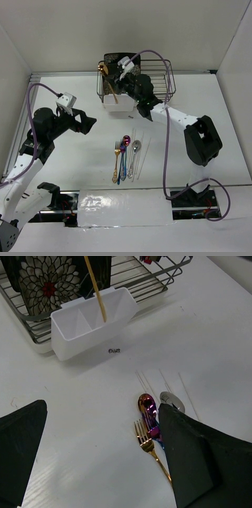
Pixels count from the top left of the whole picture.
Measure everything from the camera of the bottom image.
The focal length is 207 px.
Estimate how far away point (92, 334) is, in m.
0.341
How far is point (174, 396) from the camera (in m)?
0.450
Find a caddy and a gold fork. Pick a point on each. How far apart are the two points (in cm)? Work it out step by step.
Caddy: at (73, 340), depth ~ 31.2 cm
Gold fork: at (144, 434), depth ~ 39.8 cm
Offset in the image plane ~ 20.4 cm
Depth offset = 39.8 - 31.2 = 8.6 cm
Straight-line distance = sqrt(offset in the image plane**2 + depth offset**2) = sqrt(20.4**2 + 8.6**2) = 22.1 cm
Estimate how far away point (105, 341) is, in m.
0.485
